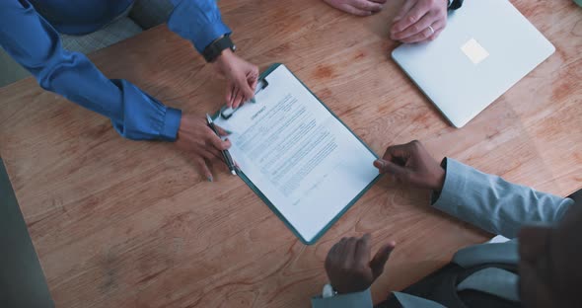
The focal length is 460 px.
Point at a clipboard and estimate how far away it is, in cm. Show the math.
Position in the image: (257, 190)
Edges: (259, 77), (327, 229)
Apparent span = sqrt((327 - 259)^2 + (229 - 77)^2) = 167 px
Actual span ≈ 33.7 cm
Depth = focal length * actual span / apparent span = 460 * 33.7 / 167 = 92.8 cm
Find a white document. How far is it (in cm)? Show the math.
Position in the image: (298, 153)
Edges: (256, 94), (341, 210)
Apparent span = sqrt((341 - 256)^2 + (210 - 94)^2) = 144 px
Actual span ≈ 28.6 cm
Depth = focal length * actual span / apparent span = 460 * 28.6 / 144 = 91.4 cm
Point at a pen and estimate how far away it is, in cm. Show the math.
Position in the image: (224, 152)
Edges: (206, 114), (235, 175)
Apparent span = sqrt((235 - 206)^2 + (175 - 114)^2) = 68 px
Actual span ≈ 13.0 cm
Depth = focal length * actual span / apparent span = 460 * 13.0 / 68 = 87.9 cm
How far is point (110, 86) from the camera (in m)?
0.874
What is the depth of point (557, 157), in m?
0.948
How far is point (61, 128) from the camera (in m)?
0.916
